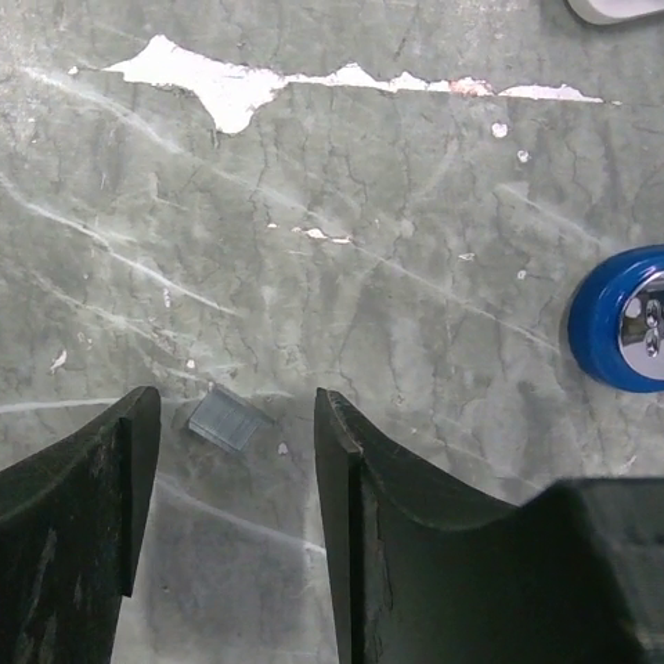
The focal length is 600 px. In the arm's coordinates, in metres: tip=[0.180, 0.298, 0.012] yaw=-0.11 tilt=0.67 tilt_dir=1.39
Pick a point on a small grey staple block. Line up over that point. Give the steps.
Small grey staple block: at (224, 421)
Going straight down, the gripper lands at: (235, 397)
Offset right in the image ≈ -0.002 m
Offset up in the image ≈ -0.006 m
Image right, in the arm's axes = (cos(yaw), sin(yaw)) = (cos(-0.11), sin(-0.11)) = (0.994, -0.110)
Image up, in the arm's axes = (-sin(yaw), cos(yaw)) = (0.110, 0.994)
Move = offset right × image right + offset up × image up = -0.002 × (0.994, -0.110) + (-0.006) × (0.110, 0.994) = (-0.003, -0.006) m
Goal = tip + move = (0.180, 0.298) + (-0.003, -0.006) = (0.177, 0.292) m
Length of the move = √((-0.003)² + (-0.006)²) = 0.007 m
Lined up before the move (within 0.02 m)? 0.007 < 0.02, so yes
